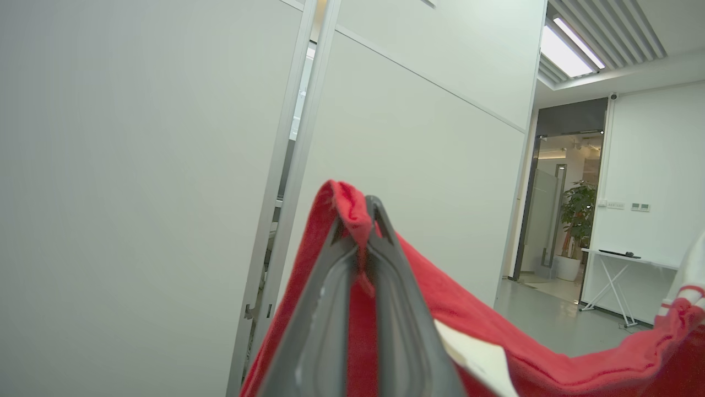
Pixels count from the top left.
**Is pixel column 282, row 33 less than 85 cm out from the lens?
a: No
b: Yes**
b

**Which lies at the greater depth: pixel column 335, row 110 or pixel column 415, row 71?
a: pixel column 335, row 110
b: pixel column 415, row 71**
b

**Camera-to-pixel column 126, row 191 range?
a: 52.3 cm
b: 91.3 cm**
a

